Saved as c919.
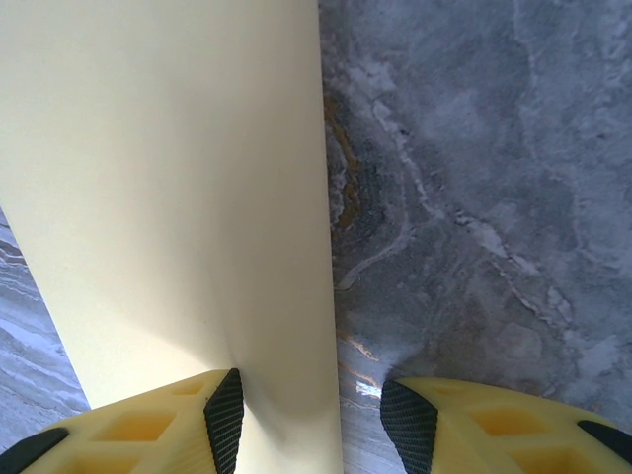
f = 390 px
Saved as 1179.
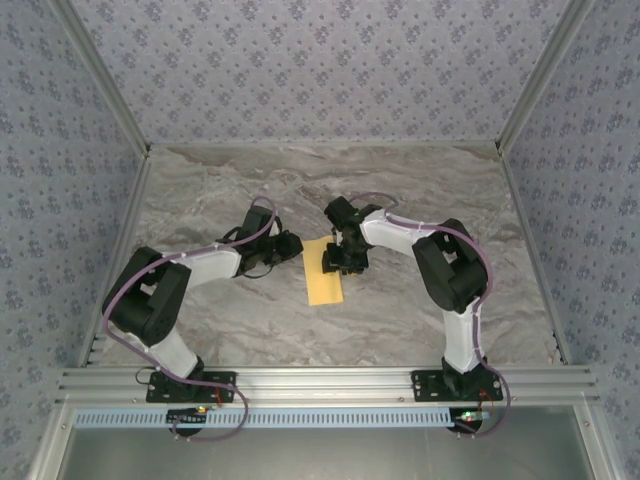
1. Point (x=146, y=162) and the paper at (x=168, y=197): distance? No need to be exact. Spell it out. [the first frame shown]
Eight millimetres
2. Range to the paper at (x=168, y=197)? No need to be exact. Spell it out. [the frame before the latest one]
Eighty-one millimetres
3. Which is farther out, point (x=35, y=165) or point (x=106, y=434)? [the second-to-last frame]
Point (x=35, y=165)
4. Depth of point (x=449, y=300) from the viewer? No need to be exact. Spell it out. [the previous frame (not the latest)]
Seventy-five millimetres
